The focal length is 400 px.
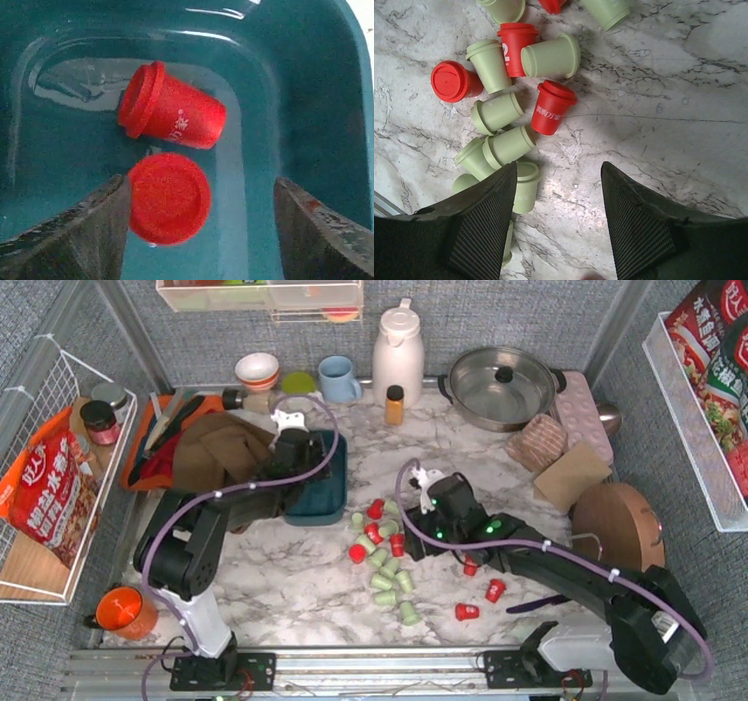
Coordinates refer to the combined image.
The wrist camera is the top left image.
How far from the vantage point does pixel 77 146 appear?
0.638 feet

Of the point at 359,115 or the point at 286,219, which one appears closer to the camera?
the point at 286,219

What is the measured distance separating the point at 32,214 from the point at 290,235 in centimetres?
12.4

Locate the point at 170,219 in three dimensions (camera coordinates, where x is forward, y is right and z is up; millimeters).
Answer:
(159, -6, -31)

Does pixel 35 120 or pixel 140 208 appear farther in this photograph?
pixel 35 120

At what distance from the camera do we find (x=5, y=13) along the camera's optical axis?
0.17 metres

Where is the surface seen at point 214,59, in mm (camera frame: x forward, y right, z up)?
(210, 15, 42)

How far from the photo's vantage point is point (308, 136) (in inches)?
7.53

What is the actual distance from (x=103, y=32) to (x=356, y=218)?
5.68 inches

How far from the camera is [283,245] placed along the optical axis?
0.13 metres

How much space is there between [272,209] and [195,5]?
10.9 cm

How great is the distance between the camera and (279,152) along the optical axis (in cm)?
20.9

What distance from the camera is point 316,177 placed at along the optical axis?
0.18 metres

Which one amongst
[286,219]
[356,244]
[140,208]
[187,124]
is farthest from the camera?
[187,124]

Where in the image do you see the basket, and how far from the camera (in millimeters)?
[309,52], 184 millimeters

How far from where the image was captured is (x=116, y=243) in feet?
0.42

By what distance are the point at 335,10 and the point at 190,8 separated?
0.224ft

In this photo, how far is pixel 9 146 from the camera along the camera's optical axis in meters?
0.19
